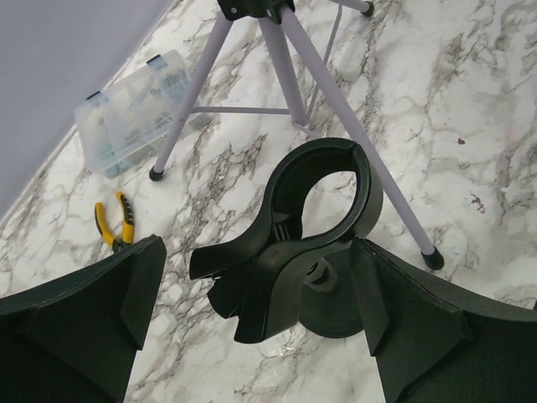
For this image, determine the depth of the tripod leg at x=222, y=25. In meters, please. Reply in plain English.
The tripod leg at x=222, y=25 has a depth from the camera of 0.270 m.
does the gripper need to shift right to line up with the tripod leg at x=222, y=25
No
